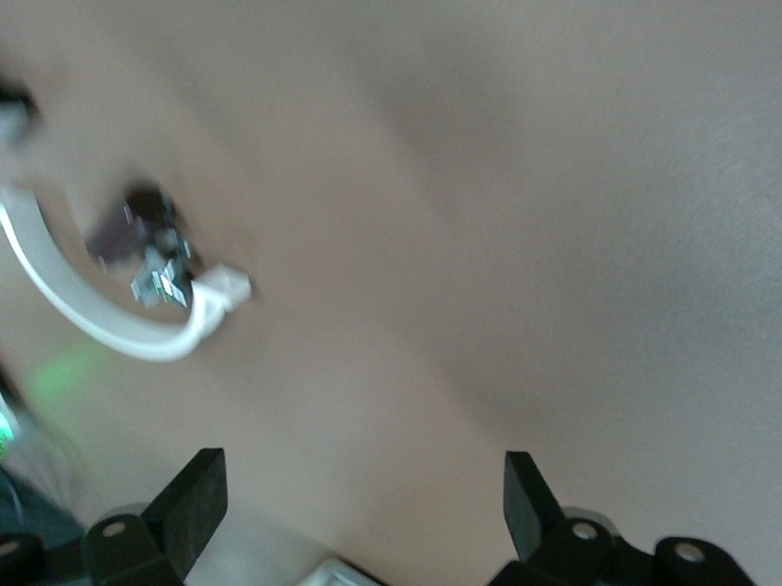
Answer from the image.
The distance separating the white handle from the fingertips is 17.8 centimeters.
